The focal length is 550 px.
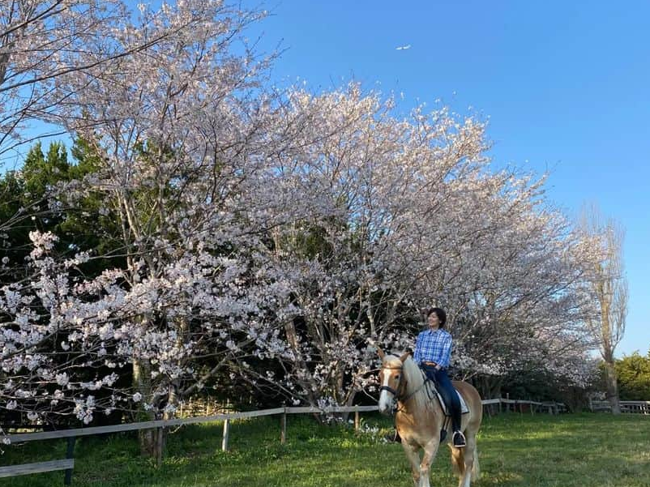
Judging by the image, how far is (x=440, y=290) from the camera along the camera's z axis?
14.3m

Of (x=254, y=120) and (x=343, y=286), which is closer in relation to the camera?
(x=254, y=120)

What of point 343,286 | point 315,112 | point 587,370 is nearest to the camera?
point 315,112

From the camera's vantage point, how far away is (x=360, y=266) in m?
12.2

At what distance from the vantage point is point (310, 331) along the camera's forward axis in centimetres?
1367

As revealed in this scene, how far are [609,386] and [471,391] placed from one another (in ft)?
87.4

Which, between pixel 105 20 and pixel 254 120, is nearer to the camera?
pixel 105 20

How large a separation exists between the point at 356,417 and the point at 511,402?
50.7ft

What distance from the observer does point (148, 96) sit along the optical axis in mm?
8486

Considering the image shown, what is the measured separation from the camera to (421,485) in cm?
619

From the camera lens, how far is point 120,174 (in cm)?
937

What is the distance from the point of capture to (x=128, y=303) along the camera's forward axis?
5.99 metres

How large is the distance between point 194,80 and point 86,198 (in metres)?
3.13

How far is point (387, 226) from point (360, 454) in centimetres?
504

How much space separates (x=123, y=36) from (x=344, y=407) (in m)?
9.15

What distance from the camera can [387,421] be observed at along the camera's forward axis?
1685 centimetres

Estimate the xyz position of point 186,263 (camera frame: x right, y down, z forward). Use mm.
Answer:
(-1862, 272, 7372)

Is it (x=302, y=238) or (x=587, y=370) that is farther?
(x=587, y=370)

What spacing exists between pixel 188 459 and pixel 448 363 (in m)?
5.08

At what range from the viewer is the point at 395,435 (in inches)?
274

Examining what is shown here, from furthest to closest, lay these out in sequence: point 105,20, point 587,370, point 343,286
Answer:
point 587,370
point 343,286
point 105,20

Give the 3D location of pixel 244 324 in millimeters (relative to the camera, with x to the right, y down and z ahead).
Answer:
(-1408, 1410, 9590)

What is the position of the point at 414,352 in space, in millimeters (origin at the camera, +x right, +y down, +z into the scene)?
(1183, 1448, 7377)
